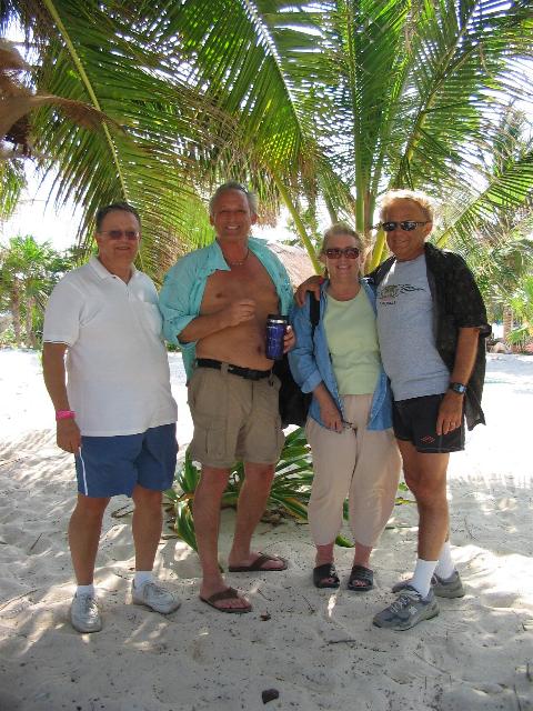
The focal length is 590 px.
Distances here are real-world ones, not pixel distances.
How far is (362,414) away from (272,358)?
0.59 m

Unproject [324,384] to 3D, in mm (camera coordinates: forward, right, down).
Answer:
(3086, 305, 154)

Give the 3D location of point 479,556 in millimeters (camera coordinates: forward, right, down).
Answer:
(3619, 1306, 1231)

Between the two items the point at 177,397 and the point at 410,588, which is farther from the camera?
the point at 177,397

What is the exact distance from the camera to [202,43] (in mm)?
3650

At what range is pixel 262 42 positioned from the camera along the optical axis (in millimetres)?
3752

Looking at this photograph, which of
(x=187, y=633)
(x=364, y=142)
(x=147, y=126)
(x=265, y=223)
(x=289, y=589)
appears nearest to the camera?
(x=187, y=633)

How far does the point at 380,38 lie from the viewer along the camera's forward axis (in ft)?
13.8

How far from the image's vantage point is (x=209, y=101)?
373cm

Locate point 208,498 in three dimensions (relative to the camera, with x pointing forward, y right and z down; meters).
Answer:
(3.09, -0.31, 0.75)

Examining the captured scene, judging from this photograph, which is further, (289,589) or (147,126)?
(147,126)

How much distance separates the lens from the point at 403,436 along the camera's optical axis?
114 inches

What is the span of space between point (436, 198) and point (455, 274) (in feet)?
8.93

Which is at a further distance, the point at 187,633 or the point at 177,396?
the point at 177,396

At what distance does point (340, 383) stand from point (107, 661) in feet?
5.45

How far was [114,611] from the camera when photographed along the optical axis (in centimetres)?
289

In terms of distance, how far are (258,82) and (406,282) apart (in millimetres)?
1933

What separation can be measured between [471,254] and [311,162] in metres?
3.87

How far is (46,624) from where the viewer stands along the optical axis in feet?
8.95

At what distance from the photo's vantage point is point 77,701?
2174 mm

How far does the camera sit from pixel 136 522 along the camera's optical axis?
9.64ft

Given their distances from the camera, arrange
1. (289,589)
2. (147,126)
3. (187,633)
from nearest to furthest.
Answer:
1. (187,633)
2. (289,589)
3. (147,126)

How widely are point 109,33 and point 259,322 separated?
1879 millimetres
